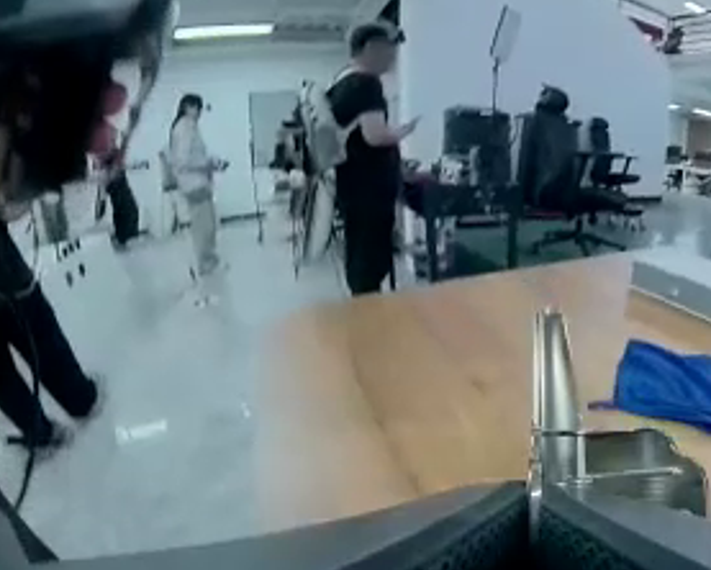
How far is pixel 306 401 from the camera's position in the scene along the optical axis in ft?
1.625

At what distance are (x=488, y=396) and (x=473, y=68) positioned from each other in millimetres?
3290

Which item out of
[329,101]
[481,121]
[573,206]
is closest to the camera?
[329,101]

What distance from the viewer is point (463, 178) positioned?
1.702 metres

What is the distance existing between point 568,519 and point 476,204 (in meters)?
1.812

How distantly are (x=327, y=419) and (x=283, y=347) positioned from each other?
0.204 m

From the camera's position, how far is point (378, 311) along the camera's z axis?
0.711 metres

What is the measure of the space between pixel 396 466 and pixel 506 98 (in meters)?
3.527

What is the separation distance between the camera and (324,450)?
409mm

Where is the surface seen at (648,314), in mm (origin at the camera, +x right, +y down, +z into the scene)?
(498, 51, 541)

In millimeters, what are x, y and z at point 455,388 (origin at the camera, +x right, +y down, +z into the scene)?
(116, 129, 462)

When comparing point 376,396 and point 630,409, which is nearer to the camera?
point 630,409

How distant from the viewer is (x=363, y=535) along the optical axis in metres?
0.078

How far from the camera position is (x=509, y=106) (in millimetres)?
3142

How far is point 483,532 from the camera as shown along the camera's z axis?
79 millimetres

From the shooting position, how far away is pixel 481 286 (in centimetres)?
76.2

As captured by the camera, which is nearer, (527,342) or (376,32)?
(527,342)

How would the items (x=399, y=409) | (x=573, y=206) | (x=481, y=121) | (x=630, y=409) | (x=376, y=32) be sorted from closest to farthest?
(x=630, y=409) → (x=399, y=409) → (x=376, y=32) → (x=573, y=206) → (x=481, y=121)

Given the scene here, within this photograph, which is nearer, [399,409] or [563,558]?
[563,558]

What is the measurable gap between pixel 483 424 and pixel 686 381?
0.853 ft

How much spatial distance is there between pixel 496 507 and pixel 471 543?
1.3 centimetres

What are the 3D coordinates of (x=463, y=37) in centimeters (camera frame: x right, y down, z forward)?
(71.7, -204.8, 286.0)

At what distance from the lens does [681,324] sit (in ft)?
1.592
